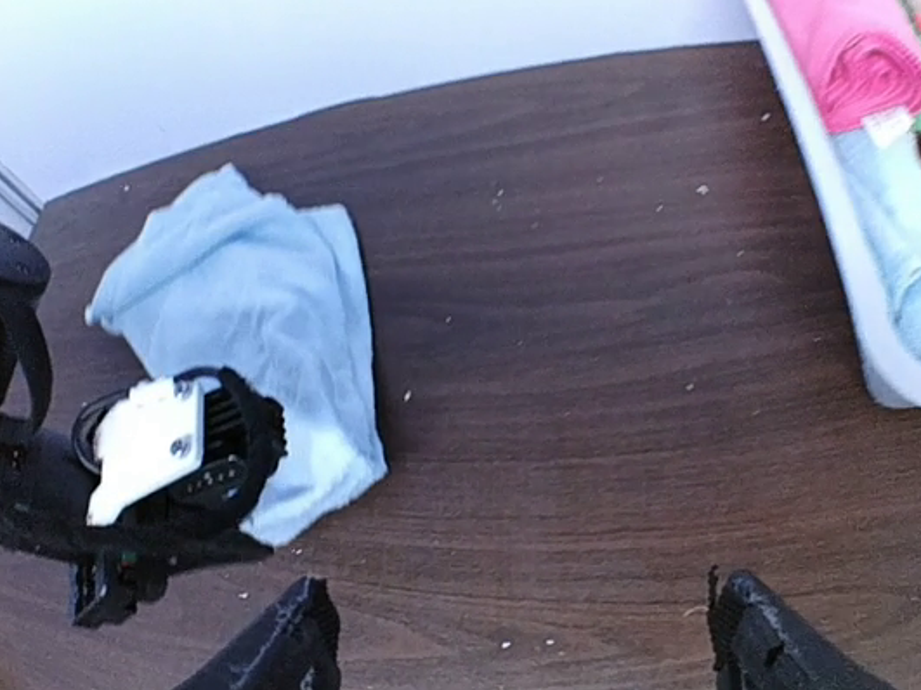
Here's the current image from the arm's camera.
to line up with the gripper, the pink cloth @ 859,54 should go in the frame to the left.
Gripper direction (vertical, image) to get closer to the pink cloth @ 859,54: up.
